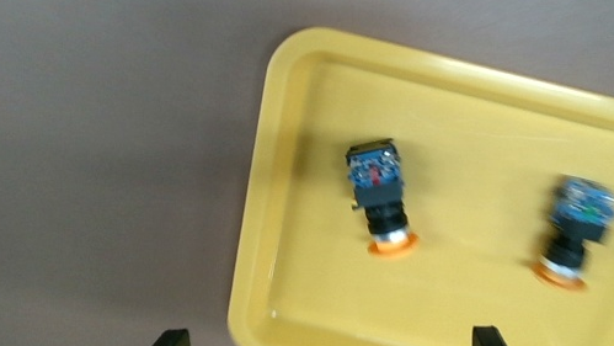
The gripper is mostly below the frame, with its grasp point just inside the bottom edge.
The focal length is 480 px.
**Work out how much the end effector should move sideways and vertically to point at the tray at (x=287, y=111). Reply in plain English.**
The offset is 40 mm left and 75 mm up.

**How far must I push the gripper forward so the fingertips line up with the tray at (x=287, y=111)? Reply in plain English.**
Approx. 175 mm.

